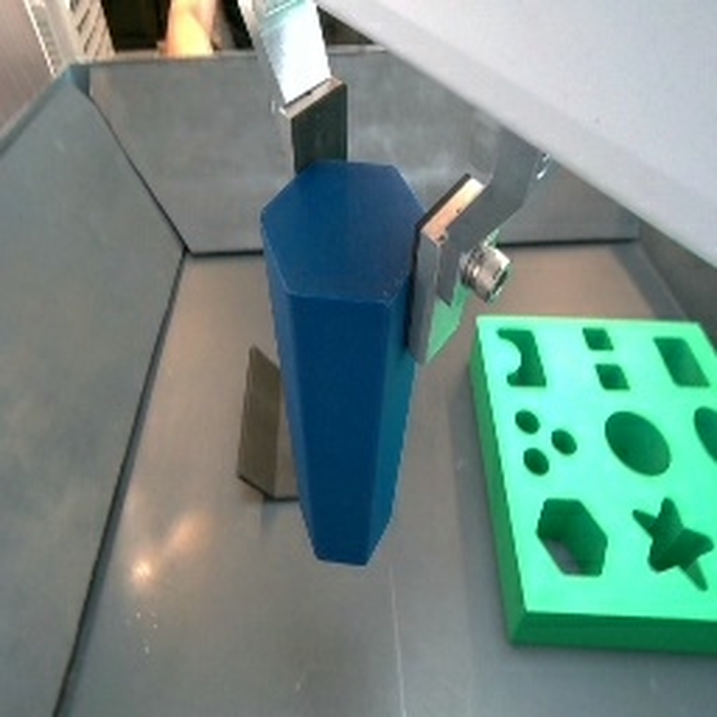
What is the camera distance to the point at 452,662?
32.8 centimetres

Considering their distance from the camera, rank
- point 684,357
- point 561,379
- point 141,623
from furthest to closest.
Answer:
1. point 684,357
2. point 561,379
3. point 141,623

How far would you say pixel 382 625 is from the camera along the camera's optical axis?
1.125 ft

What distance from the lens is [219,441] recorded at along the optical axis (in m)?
0.438

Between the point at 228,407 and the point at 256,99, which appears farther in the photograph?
the point at 256,99

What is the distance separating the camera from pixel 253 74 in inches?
23.13

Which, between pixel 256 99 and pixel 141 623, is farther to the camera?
pixel 256 99

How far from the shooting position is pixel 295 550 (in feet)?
1.238

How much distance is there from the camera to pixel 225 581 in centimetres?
36.3

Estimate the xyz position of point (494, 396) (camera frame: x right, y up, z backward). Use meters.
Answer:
(0.132, -0.026, -0.401)

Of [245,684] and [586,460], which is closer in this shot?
[245,684]

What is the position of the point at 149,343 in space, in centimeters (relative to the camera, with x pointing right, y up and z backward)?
(-22.9, 1.3, -49.7)

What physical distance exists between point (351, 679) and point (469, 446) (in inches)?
7.73

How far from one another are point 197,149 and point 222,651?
0.476 meters

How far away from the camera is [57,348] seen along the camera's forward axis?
1.342 feet

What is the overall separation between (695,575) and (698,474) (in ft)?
0.220

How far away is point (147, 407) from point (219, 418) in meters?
0.081

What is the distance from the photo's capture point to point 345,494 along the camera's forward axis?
0.583 ft

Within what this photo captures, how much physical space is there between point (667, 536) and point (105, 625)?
1.490 feet

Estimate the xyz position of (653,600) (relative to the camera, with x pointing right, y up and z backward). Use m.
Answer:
(0.211, -0.127, -0.301)

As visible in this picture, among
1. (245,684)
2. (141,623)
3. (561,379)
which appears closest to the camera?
(245,684)

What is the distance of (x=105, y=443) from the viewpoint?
408 millimetres
